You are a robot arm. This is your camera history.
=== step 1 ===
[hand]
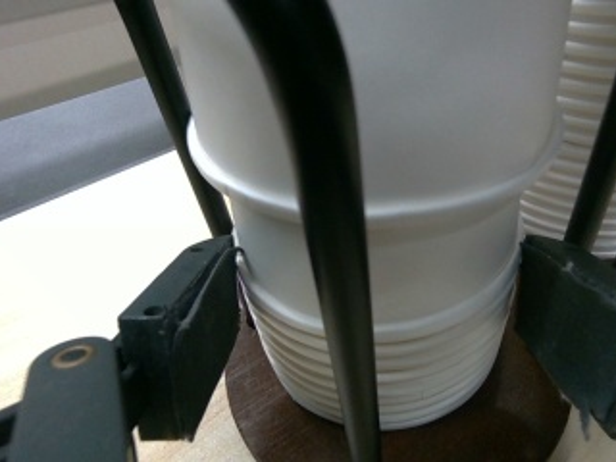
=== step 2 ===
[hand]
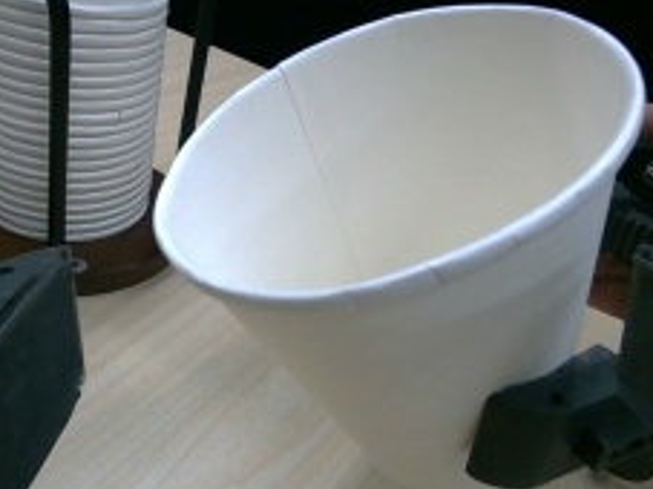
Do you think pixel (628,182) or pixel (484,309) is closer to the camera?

Pixel (484,309)

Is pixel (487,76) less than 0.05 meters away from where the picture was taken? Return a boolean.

False

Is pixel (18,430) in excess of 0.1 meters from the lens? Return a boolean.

False

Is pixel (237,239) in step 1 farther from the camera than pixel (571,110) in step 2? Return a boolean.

False

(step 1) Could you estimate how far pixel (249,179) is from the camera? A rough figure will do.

0.06 meters

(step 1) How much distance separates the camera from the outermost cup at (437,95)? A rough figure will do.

0.05 meters

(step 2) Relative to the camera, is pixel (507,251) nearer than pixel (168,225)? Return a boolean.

True

